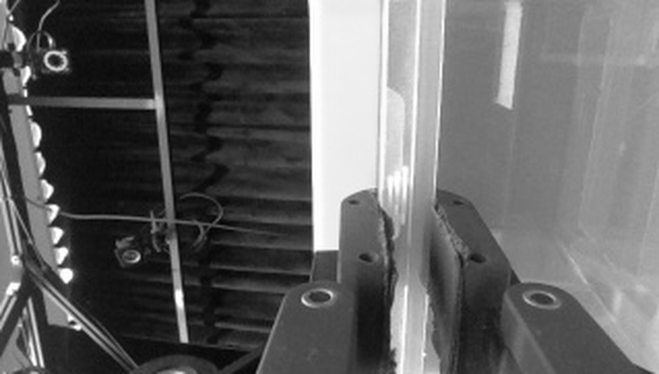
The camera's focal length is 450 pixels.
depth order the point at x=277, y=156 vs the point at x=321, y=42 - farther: The point at x=277, y=156
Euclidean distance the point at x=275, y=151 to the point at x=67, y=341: 1.09 meters
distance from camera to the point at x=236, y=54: 2.08 meters
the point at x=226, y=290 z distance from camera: 2.23 meters
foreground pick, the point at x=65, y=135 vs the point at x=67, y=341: The point at x=67, y=341
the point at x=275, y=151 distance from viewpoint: 2.10 meters
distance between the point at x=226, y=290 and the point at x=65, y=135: 1.09 meters
